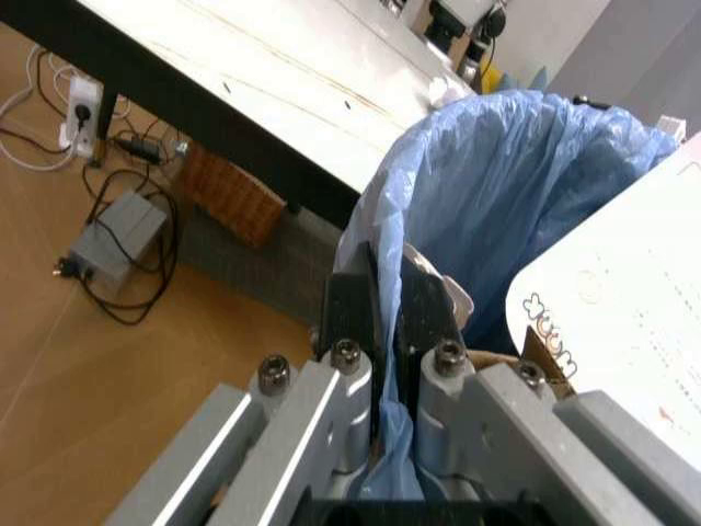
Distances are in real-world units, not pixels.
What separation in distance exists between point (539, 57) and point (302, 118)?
280.0 centimetres

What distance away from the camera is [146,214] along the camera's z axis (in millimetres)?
1044

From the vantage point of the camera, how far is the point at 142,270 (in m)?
1.00

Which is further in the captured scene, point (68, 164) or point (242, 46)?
point (68, 164)

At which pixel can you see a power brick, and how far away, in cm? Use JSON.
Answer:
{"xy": [110, 240], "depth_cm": 93.9}

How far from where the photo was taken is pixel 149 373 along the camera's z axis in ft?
2.87

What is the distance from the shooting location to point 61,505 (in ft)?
2.18

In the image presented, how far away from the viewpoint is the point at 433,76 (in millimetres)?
782

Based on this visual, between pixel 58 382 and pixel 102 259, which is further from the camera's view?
pixel 102 259

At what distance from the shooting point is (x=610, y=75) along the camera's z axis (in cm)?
154.7

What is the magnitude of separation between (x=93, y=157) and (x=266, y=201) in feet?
1.79

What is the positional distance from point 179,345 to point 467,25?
3.492 ft

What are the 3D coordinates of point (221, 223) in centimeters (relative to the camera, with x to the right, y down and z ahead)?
(-39.0, -9.1, 109.1)

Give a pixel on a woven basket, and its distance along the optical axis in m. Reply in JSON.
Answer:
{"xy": [230, 198], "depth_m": 1.046}

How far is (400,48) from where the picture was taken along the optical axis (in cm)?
72.8

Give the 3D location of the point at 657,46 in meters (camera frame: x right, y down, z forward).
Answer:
(1.231, -0.640, 1.396)

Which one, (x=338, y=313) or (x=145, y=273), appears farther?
(x=145, y=273)

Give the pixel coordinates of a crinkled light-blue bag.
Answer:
(515, 198)

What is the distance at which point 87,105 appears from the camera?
1005mm

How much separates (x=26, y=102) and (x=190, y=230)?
0.59m
